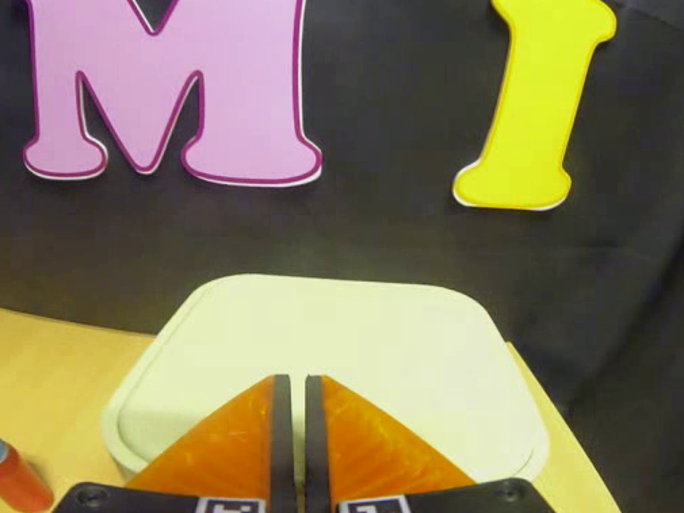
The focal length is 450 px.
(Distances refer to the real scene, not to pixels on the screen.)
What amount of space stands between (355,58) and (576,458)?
56.5 cm

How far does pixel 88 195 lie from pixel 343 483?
47.9 centimetres

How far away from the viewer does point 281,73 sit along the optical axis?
374 millimetres

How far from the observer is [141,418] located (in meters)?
0.17

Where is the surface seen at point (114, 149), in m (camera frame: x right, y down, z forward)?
(-0.244, -0.125, 0.409)

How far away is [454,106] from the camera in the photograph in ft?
1.33

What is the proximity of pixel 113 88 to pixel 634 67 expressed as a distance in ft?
1.93

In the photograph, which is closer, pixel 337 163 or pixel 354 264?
pixel 337 163

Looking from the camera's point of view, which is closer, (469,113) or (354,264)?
(469,113)

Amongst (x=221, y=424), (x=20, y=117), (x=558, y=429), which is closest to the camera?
(x=221, y=424)

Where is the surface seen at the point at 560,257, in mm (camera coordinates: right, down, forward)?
(290, 12, 530)

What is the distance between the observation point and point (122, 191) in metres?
0.44

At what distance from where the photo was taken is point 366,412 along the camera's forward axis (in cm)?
13.3

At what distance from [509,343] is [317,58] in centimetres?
52.7

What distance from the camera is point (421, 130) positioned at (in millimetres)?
420

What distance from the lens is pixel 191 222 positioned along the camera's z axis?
0.47 metres

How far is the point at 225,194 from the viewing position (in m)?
0.45

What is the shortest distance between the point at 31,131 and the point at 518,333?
0.72 metres

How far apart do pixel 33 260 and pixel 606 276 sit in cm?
82.5

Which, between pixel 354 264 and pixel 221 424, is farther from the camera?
pixel 354 264

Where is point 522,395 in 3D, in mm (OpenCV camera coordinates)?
(94, 84, 202)

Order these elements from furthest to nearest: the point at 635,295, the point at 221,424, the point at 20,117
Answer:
the point at 635,295, the point at 20,117, the point at 221,424

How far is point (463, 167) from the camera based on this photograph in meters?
0.45
